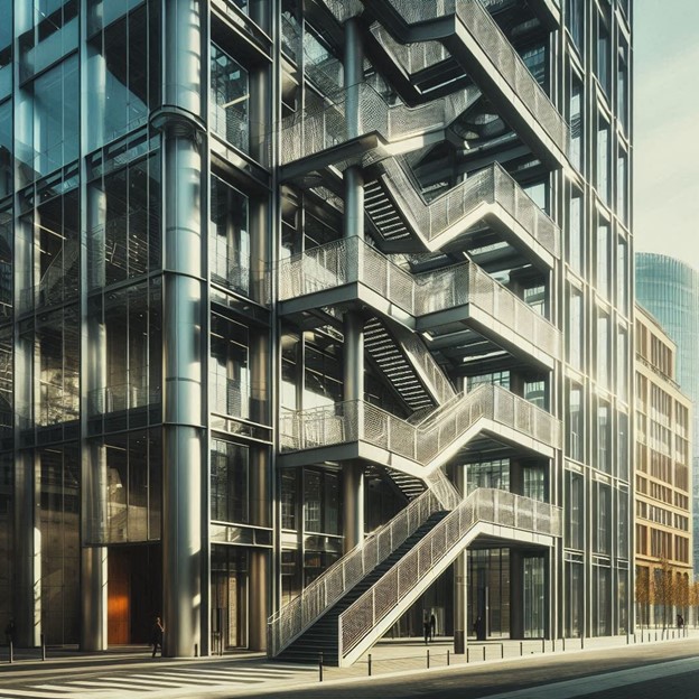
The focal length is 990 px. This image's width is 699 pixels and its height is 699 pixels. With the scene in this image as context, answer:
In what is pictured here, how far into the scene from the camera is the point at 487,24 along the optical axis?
36.9 metres

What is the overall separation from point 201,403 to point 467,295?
10.5m

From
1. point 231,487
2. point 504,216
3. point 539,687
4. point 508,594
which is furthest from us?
point 508,594

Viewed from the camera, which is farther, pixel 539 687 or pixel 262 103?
pixel 262 103

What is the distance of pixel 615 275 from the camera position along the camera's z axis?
57250 millimetres

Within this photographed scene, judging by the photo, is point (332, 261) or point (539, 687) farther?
point (332, 261)

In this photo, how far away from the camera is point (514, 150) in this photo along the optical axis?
151ft

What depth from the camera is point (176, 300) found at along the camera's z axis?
31.2 metres

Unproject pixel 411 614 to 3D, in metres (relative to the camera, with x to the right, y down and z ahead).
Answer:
(2.82, 12.01, 44.94)

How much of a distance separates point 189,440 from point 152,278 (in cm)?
544

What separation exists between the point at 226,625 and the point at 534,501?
13579 mm

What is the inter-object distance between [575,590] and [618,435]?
11520mm

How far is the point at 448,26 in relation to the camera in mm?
34750

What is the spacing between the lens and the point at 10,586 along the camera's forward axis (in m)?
36.6

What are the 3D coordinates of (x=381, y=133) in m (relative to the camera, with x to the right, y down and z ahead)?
(1.08, -7.31, 33.59)

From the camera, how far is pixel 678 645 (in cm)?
5022

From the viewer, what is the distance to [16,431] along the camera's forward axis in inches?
1463

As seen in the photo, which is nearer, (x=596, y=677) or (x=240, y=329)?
(x=596, y=677)

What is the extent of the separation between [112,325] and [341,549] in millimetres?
12192

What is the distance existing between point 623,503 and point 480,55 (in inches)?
1202

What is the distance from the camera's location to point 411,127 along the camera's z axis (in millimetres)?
35375

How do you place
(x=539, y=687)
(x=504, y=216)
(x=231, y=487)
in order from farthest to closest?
1. (x=504, y=216)
2. (x=231, y=487)
3. (x=539, y=687)

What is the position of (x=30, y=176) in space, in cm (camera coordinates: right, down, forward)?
(-1240, -673, 3856)
